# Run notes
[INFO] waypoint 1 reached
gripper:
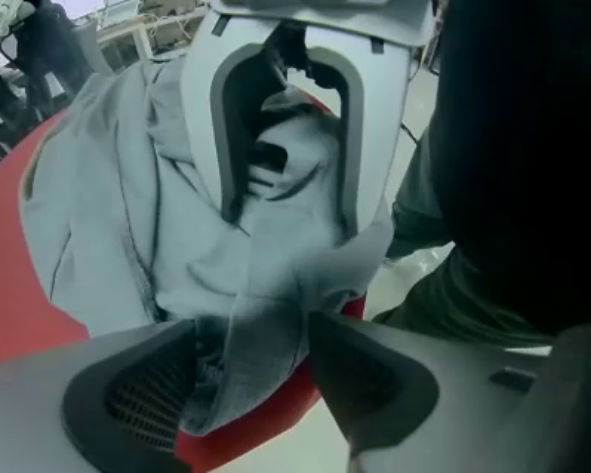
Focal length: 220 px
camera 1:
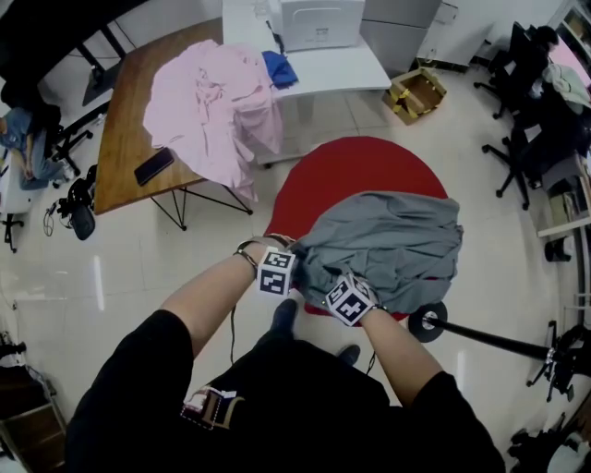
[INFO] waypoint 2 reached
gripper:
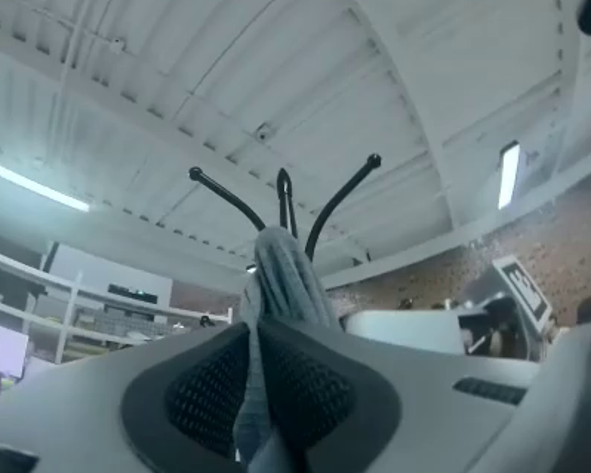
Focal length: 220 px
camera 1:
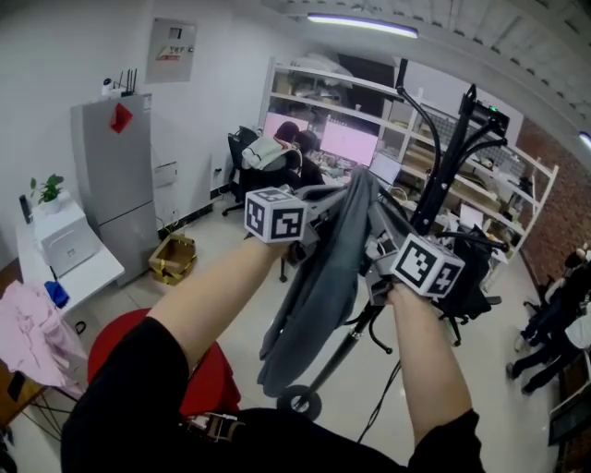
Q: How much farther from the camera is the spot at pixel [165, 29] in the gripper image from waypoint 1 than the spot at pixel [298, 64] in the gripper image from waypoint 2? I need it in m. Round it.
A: 0.5 m.
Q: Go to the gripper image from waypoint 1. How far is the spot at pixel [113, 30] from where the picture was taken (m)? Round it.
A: 0.9 m.
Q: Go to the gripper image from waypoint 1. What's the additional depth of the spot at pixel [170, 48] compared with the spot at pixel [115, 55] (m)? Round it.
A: 0.6 m.
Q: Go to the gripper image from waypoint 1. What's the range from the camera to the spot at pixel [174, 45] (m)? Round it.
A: 1.9 m.
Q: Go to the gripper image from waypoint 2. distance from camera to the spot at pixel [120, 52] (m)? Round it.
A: 0.8 m.
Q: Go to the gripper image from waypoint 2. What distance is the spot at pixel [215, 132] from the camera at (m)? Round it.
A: 1.5 m.
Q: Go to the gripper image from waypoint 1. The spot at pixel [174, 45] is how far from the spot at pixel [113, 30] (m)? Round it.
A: 1.4 m.
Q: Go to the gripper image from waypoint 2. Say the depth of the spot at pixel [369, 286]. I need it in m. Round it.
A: 3.7 m.
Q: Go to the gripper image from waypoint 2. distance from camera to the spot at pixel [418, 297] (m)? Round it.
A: 3.2 m.
